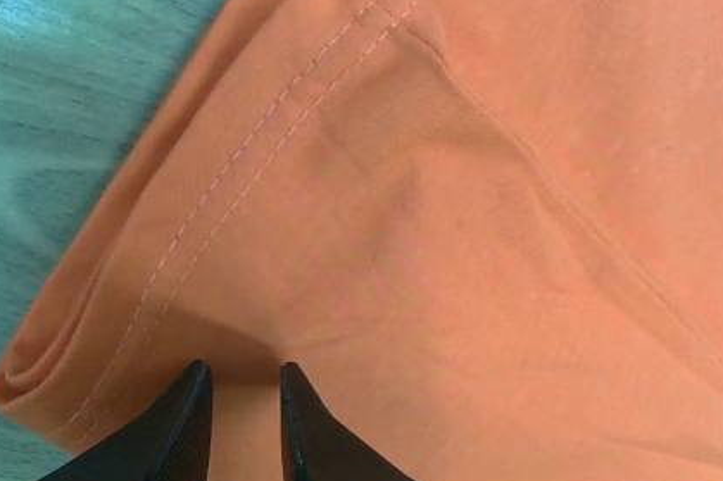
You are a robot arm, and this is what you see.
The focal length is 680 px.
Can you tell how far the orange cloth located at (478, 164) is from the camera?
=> 152 millimetres.
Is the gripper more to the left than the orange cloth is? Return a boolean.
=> True
